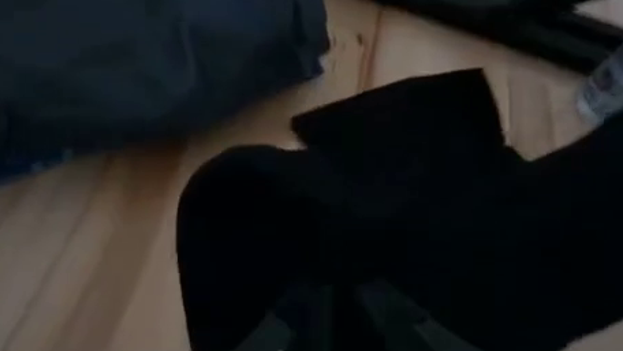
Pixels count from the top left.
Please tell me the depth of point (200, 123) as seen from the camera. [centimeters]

It's about 29.8 centimeters away.

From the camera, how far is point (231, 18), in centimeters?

Somewhere near 29.8 centimeters.

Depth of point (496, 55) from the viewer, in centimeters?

About 45.3 centimeters from the camera.

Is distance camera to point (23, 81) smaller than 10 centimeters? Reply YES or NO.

NO

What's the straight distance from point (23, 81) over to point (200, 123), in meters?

I get 0.103 meters.

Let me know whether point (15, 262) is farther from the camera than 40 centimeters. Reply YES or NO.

NO

